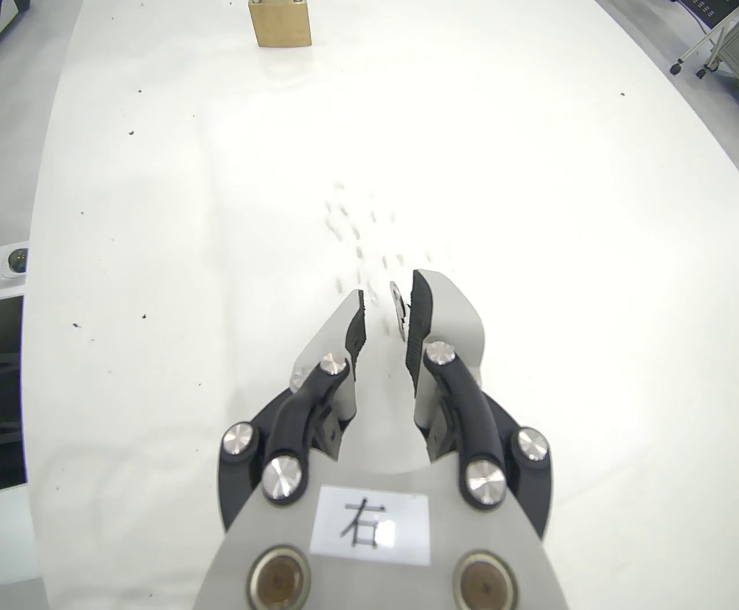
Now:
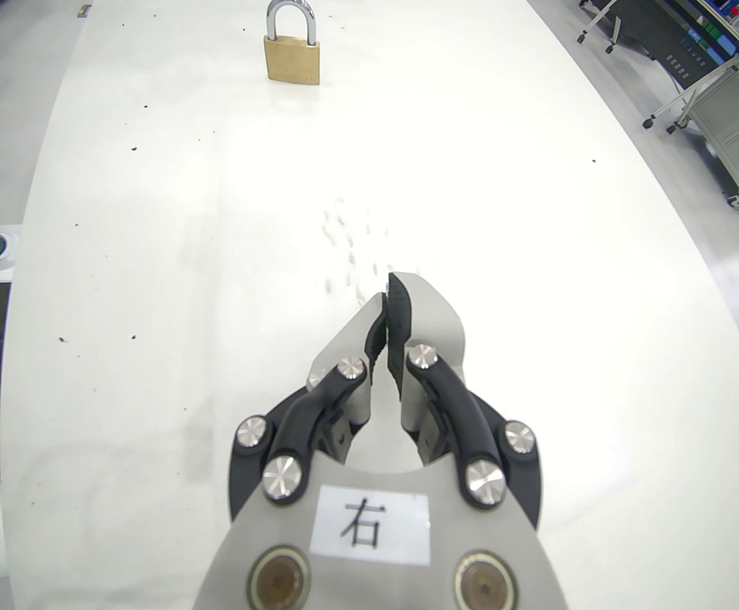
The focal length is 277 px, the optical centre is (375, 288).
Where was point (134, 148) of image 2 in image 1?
[131, 132]
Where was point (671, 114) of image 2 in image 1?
[699, 56]
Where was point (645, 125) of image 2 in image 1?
[673, 70]
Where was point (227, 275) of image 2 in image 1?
[231, 249]
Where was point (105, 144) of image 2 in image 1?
[104, 133]
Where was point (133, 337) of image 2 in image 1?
[143, 317]
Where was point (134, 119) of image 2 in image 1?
[129, 105]
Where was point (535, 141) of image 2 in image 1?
[555, 79]
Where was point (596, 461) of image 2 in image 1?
[648, 421]
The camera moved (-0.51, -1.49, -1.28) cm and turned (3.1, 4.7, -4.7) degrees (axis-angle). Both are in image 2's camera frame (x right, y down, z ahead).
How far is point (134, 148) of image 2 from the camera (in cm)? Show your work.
Same point in image 1: (131, 132)
Lens distortion: too large to triangulate
Depth ~ 19.0 cm
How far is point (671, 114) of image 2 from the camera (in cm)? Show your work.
Same point in image 1: (699, 56)
Lens distortion: too large to triangulate
Depth ~ 218.8 cm
